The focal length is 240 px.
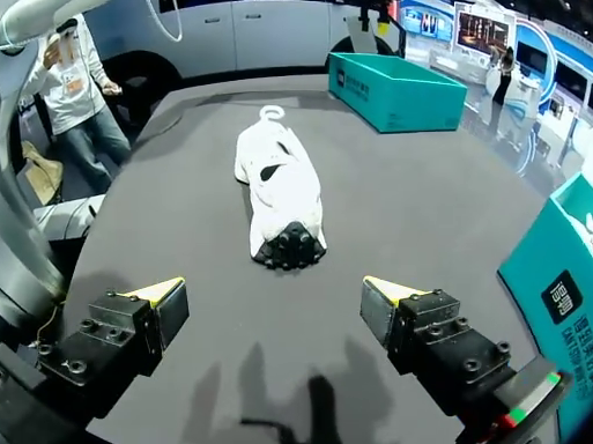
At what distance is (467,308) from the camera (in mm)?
239

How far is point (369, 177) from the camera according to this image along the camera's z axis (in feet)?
1.376

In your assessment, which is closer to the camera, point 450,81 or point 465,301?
point 465,301

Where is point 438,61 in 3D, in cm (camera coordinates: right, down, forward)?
(365.0, -375.3, 432.4)

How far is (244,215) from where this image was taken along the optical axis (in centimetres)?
35.0

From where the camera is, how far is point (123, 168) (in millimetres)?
439

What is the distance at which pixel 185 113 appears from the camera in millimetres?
646

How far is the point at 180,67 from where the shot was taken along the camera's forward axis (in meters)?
1.978

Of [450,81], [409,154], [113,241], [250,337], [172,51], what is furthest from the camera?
[172,51]

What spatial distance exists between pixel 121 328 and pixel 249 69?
277.1 centimetres

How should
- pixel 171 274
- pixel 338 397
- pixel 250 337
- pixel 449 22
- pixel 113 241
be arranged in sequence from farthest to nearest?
1. pixel 449 22
2. pixel 113 241
3. pixel 171 274
4. pixel 250 337
5. pixel 338 397

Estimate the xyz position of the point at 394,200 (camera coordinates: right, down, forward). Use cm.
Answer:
(16.1, -3.2, 37.7)

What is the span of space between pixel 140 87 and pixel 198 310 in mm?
2693

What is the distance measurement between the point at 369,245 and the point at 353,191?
0.369 feet

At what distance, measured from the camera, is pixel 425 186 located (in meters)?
0.403

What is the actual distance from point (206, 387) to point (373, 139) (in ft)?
1.808

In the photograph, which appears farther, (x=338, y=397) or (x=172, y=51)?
(x=172, y=51)

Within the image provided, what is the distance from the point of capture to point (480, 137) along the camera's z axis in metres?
0.582

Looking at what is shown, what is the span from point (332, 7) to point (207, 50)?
1459mm

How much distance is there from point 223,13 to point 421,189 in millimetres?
2569

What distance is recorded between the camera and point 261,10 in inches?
70.35

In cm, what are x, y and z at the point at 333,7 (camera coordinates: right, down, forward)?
(47.6, -229.7, 188.7)
